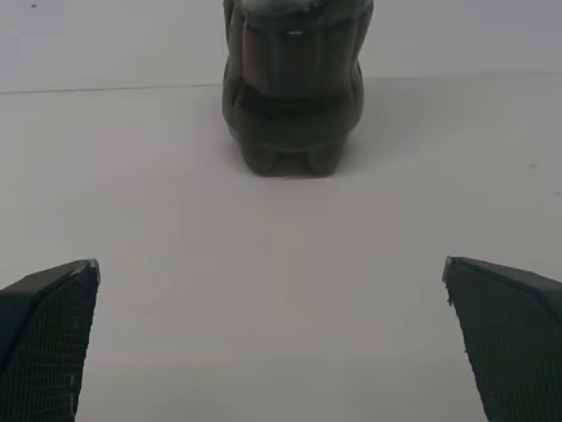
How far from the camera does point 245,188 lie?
0.729 ft

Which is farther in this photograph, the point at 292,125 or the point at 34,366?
the point at 292,125

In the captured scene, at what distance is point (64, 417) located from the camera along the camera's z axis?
77 mm

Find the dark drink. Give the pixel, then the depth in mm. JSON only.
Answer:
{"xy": [299, 85], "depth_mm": 203}

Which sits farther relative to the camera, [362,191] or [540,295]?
[362,191]

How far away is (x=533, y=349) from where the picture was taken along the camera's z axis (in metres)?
0.079

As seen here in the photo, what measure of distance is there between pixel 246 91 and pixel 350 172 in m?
0.058

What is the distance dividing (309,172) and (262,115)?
3.4 cm

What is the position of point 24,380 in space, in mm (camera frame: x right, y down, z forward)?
(-34, 23, 65)

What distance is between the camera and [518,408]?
8.2cm

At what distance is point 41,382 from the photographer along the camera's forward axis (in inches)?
2.74

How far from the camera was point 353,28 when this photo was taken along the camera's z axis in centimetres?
19.4

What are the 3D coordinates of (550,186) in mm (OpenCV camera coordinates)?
(111, -10, 223)

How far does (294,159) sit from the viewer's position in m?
0.230

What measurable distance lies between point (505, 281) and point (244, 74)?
0.487 ft

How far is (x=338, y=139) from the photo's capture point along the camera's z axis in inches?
8.85
